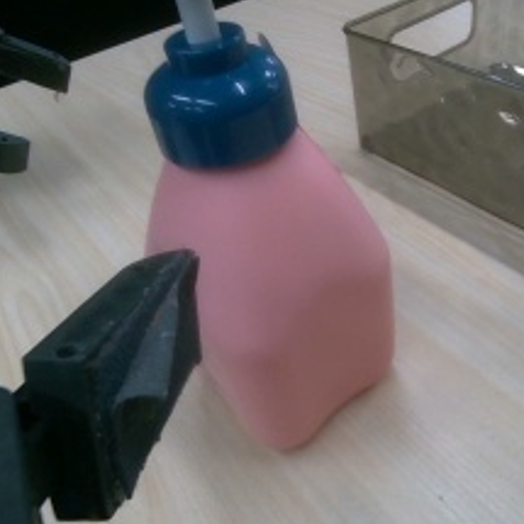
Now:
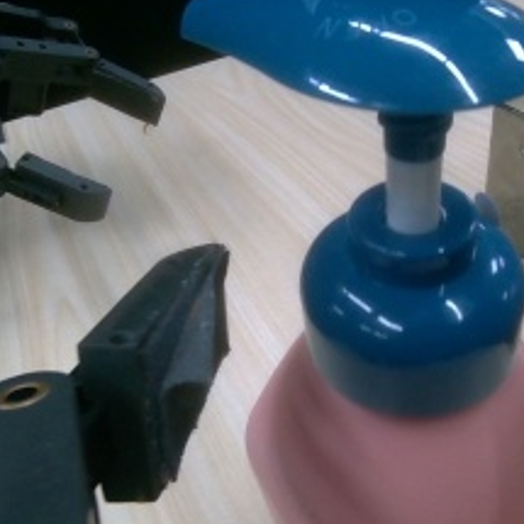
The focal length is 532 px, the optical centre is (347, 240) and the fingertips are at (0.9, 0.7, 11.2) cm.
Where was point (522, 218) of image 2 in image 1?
[399, 137]
